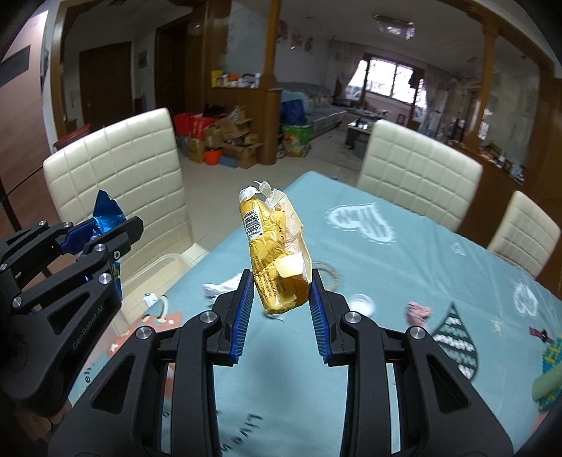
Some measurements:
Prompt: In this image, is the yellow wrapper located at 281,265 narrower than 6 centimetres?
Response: Yep.

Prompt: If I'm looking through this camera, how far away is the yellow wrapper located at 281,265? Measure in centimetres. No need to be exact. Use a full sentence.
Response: Looking through the camera, the yellow wrapper located at 281,265 is about 12 centimetres away.

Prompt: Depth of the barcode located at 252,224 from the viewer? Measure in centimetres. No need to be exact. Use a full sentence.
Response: Looking through the camera, the barcode located at 252,224 is about 14 centimetres away.

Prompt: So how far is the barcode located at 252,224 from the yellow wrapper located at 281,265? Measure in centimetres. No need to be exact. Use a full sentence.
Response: Between the barcode located at 252,224 and the yellow wrapper located at 281,265, the distance is 3 centimetres.

